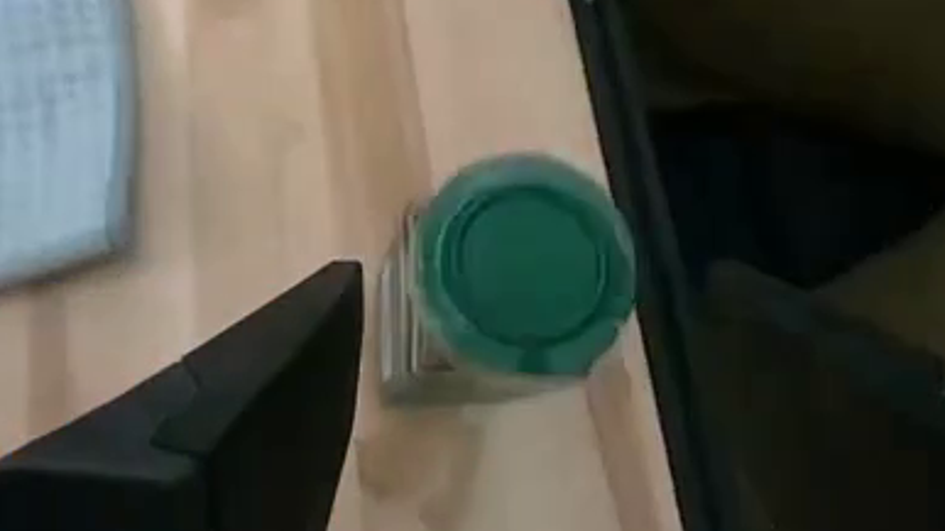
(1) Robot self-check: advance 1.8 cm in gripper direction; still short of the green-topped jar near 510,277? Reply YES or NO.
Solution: YES
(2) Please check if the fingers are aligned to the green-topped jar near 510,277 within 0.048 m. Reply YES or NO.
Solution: YES
